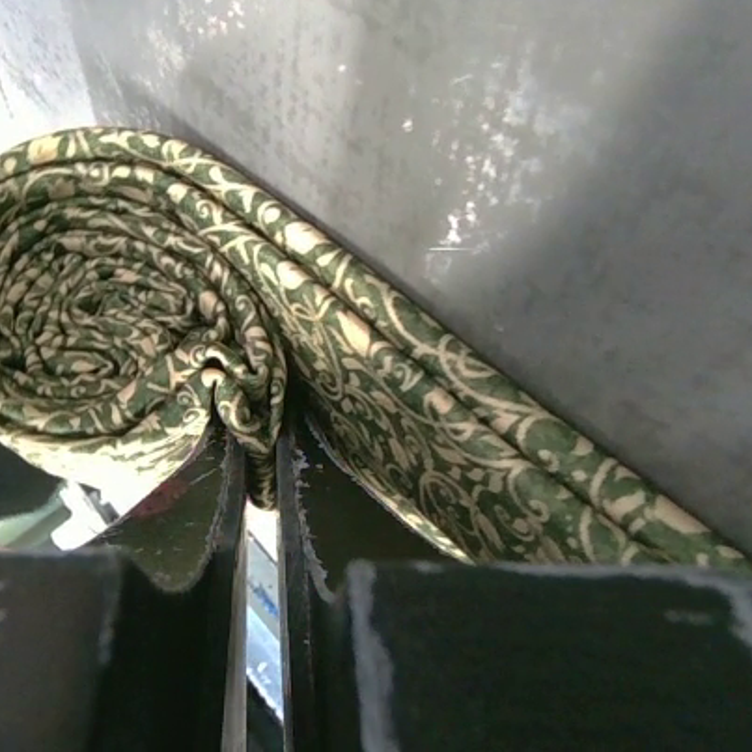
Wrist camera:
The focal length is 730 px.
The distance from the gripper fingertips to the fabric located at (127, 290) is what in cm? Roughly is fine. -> 4 centimeters
